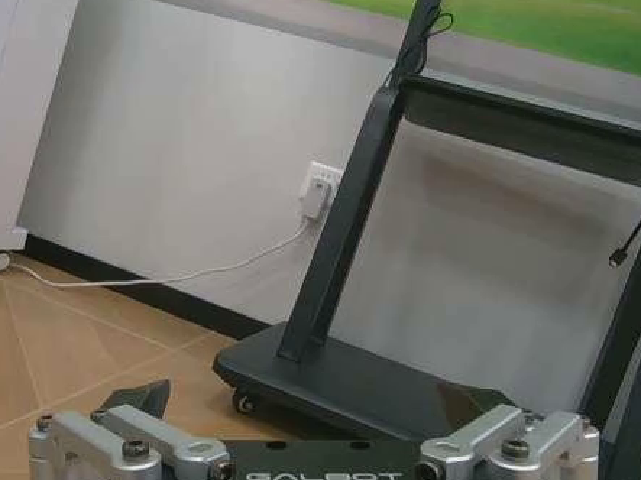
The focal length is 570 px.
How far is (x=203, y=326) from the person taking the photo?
50.43 inches

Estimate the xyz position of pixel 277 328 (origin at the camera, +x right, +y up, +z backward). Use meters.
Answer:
(-0.085, -0.174, -1.096)

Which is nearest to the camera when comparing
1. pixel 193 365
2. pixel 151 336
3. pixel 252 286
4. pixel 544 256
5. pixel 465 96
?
pixel 465 96

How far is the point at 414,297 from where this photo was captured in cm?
120.9

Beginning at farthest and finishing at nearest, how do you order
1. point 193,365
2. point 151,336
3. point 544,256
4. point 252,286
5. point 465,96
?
point 252,286
point 544,256
point 151,336
point 193,365
point 465,96

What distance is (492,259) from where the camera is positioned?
1186mm

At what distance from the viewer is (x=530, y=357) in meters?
1.174

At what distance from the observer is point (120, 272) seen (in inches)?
51.99

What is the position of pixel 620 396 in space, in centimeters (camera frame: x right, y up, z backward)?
(53.0, -28.0, -103.3)

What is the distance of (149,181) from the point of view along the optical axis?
1314 mm

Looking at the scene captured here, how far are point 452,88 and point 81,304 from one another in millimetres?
826

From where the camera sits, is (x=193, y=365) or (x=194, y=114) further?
(x=194, y=114)

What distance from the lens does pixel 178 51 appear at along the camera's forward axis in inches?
51.25

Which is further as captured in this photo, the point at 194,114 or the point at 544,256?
the point at 194,114

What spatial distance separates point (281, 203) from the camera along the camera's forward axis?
1261 mm

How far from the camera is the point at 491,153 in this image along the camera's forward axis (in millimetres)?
1189

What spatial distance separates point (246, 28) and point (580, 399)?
3.468 feet

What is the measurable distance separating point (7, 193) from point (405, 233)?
2.668 ft

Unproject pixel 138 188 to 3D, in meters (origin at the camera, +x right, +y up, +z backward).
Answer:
(-0.432, 0.122, -1.319)

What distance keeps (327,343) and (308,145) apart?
1.418 feet

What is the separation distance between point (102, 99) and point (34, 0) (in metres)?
0.352

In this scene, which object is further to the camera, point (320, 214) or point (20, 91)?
point (320, 214)

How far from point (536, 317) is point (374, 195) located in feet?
1.352
